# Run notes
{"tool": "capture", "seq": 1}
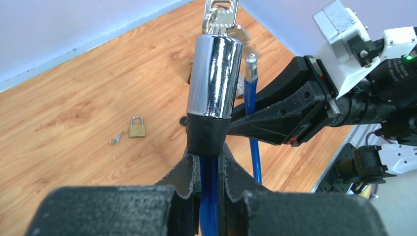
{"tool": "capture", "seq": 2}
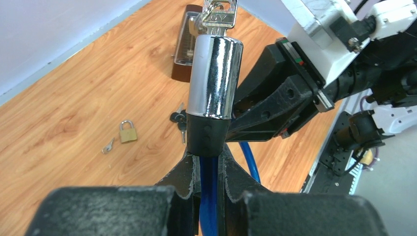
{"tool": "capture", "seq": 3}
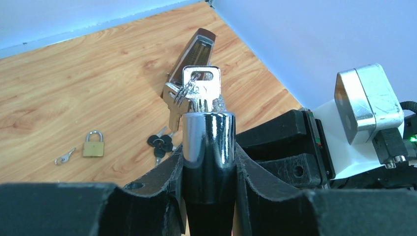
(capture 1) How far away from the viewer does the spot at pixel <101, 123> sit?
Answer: 528 millimetres.
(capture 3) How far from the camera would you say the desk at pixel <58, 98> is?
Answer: 464 millimetres.
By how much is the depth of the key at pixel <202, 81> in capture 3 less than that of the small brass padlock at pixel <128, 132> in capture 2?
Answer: 418 millimetres.
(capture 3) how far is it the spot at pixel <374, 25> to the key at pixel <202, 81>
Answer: 667 millimetres.
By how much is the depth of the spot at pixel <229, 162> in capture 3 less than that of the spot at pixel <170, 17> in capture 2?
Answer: 605 millimetres.
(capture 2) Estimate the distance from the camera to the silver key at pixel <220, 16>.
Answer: 107 millimetres.
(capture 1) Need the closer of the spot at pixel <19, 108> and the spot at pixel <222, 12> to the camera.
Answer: The spot at pixel <222, 12>.
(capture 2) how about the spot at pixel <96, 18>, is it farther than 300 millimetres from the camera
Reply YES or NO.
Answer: YES.
